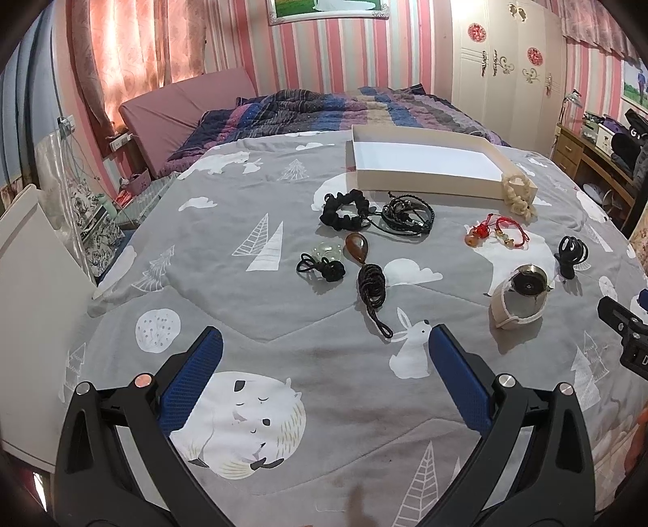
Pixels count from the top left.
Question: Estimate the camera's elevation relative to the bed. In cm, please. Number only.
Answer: 18.8

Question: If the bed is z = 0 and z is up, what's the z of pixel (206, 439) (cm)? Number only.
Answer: 0.0

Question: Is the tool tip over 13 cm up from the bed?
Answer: no

